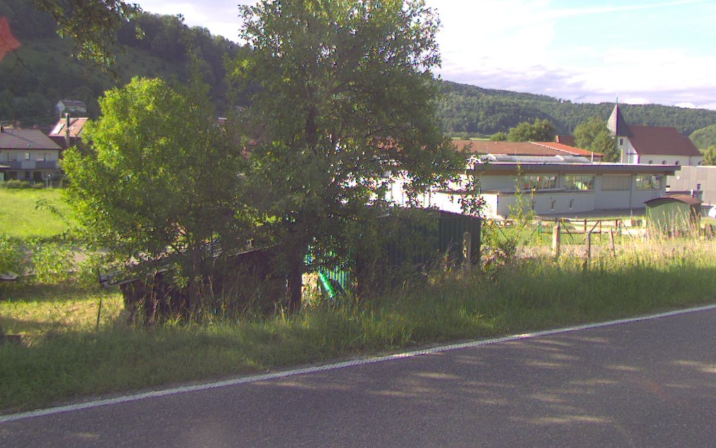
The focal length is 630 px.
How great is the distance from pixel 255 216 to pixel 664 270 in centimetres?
593

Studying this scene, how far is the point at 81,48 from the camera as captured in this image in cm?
866

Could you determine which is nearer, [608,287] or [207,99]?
[207,99]

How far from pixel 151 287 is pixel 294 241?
2.24m

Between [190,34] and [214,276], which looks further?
[214,276]

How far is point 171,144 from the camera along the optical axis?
7376mm

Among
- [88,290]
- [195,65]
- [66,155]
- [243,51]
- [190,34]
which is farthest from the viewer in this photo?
[66,155]

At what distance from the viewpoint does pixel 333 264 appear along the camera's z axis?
29.2 feet

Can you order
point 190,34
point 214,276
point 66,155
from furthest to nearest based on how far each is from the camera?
point 66,155, point 214,276, point 190,34

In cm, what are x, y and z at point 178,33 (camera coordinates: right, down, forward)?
(-228, -231, 768)

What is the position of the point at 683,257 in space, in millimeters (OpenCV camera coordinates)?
(5152, 498, 10805)

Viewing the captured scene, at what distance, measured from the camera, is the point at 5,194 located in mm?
53623

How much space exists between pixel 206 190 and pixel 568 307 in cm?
448

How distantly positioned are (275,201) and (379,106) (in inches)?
90.6

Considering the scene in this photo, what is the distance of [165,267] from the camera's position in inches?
329

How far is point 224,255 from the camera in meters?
7.76

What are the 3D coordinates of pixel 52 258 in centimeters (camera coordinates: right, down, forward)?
(-741, 83, 1470)

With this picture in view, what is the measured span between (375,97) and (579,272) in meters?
3.57

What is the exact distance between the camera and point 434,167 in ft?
26.1

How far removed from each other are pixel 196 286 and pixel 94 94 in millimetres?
31296

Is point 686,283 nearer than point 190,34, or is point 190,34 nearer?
point 190,34

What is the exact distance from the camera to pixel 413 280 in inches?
347

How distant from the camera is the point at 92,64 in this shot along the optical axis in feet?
32.1
